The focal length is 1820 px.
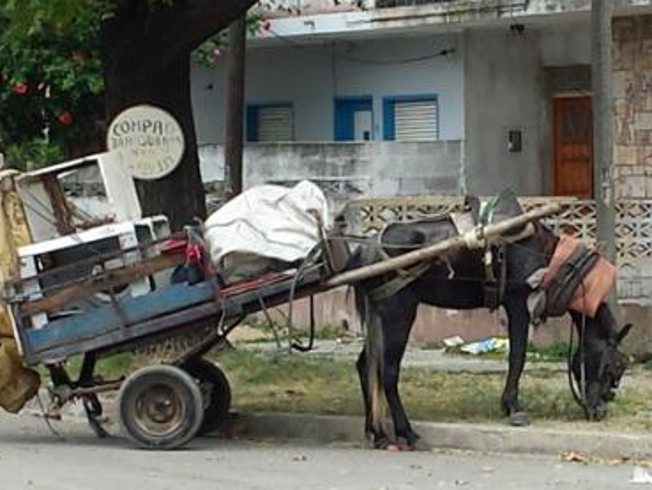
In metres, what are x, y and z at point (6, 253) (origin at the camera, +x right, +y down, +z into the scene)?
(-2.23, 0.06, 12.77)

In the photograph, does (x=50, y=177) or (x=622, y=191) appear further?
(x=622, y=191)

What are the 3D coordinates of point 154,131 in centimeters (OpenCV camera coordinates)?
(-148, -98, 1579)

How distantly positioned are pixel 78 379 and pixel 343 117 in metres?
12.4

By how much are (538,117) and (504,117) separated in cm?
52

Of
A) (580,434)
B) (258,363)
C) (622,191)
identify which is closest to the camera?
(580,434)

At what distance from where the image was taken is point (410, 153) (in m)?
22.5

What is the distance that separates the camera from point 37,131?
26.2m

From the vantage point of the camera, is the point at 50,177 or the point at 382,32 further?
the point at 382,32

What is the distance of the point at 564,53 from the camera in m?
23.3

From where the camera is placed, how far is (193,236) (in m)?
12.4

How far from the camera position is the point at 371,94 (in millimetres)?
24823

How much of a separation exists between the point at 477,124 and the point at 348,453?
11386 millimetres

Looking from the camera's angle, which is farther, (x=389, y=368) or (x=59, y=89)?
(x=59, y=89)

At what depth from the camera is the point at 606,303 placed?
12.6m

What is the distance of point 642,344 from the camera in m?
16.0

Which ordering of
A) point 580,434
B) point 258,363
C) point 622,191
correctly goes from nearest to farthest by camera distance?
1. point 580,434
2. point 258,363
3. point 622,191

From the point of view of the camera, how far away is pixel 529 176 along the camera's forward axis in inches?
937

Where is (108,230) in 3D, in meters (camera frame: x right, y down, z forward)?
(-1.50, -0.10, 12.62)

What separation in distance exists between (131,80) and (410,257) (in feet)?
16.1

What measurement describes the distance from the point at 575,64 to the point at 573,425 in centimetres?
1130

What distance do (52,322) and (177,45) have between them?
13.8ft

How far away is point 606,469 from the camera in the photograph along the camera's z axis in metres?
11.5
